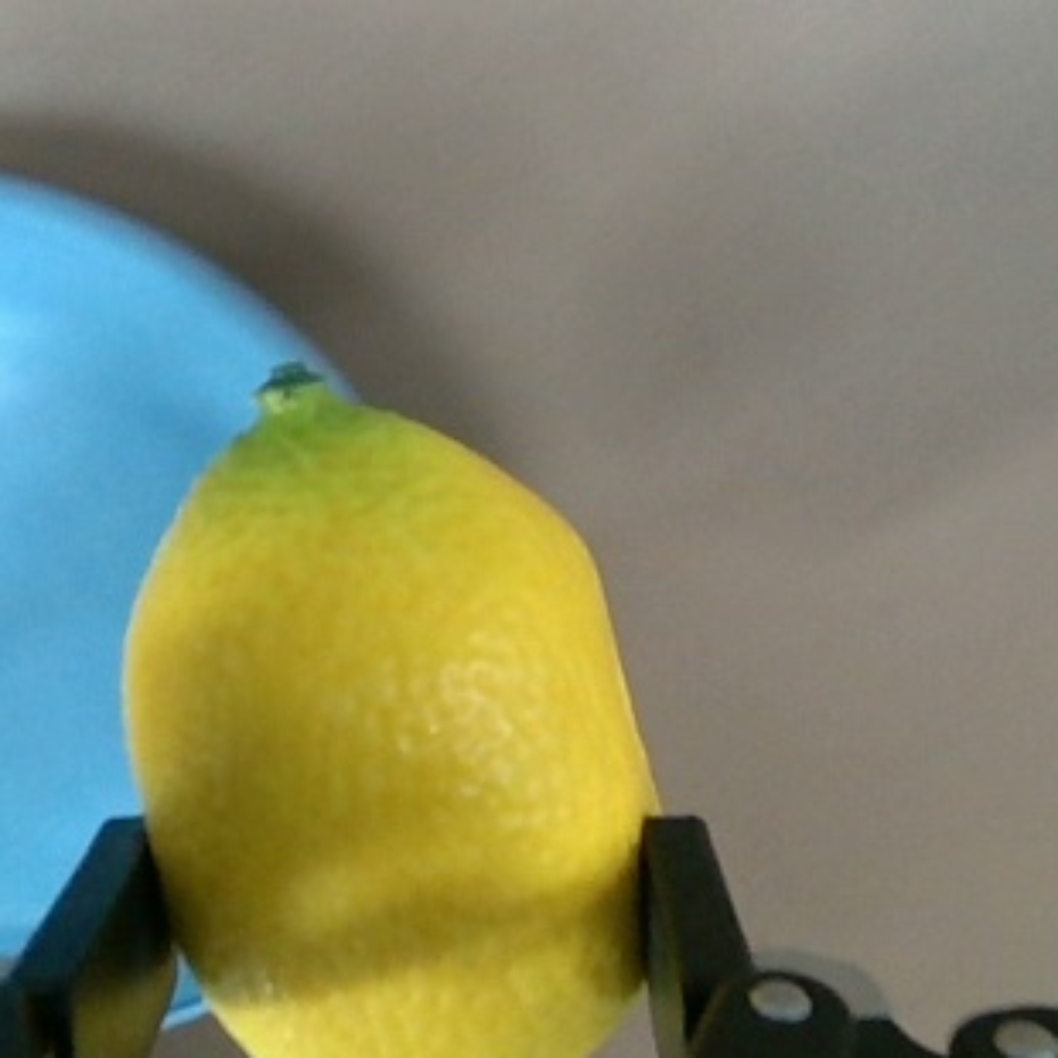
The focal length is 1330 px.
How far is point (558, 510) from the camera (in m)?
0.28
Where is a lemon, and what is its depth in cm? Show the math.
Position in the image: (373, 697)
Edges: (146, 797), (619, 674)
Apparent size = √((619 - 146)² + (797 - 674)²) = 489 px
Real size ≈ 5.6 cm
Distance = focal length · real size / apparent size = 1330 · 5.6 / 489 = 15.2 cm
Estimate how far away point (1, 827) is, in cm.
30.1
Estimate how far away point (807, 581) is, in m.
0.28
